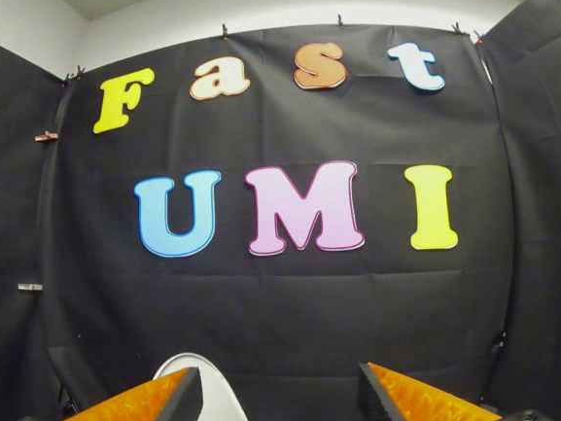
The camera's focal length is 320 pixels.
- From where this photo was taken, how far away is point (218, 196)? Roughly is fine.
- 1.02 meters, roughly.
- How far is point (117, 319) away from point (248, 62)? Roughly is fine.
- Roughly 1.21 meters.
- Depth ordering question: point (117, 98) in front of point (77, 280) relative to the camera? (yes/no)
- No.
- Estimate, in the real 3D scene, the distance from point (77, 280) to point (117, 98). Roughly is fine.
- My estimate is 0.90 meters.
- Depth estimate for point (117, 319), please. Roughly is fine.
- Around 0.95 meters.
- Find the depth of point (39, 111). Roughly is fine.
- Looks like 1.16 meters.
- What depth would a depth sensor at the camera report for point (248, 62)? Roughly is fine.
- Maybe 1.15 meters.
